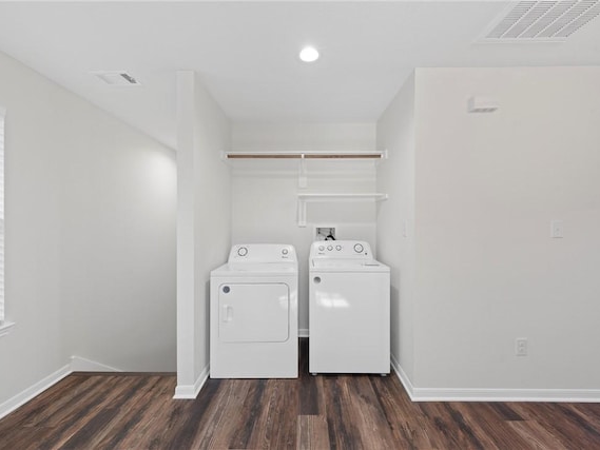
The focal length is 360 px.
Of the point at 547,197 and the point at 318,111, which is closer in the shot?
the point at 547,197

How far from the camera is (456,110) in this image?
7.99ft

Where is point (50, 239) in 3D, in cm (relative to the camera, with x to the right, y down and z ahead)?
(-188, 11, 268)

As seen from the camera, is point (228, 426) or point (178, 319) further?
point (178, 319)

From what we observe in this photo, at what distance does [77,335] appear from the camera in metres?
3.04

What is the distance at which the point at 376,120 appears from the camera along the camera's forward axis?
3.68 m

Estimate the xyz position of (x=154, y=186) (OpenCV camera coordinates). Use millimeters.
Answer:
(-1875, -503, 4595)

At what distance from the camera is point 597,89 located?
241cm

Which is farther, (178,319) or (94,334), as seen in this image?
(94,334)

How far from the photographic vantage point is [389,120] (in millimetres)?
3180

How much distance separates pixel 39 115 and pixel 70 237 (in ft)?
3.22

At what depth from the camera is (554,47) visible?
7.08 feet

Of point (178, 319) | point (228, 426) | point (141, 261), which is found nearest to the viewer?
point (228, 426)

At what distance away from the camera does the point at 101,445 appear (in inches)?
76.4

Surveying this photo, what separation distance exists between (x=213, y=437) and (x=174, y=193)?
148 inches

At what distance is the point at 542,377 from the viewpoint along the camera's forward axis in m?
2.42

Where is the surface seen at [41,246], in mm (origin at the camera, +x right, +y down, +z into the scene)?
(-1876, 153, 2593)

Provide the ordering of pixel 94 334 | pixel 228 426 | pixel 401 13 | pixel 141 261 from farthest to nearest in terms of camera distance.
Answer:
pixel 141 261
pixel 94 334
pixel 228 426
pixel 401 13

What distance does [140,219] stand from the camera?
14.1ft

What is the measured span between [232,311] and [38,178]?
169cm

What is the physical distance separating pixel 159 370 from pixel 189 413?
2591 millimetres

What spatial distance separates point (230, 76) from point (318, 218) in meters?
1.73

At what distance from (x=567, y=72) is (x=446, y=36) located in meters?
1.06
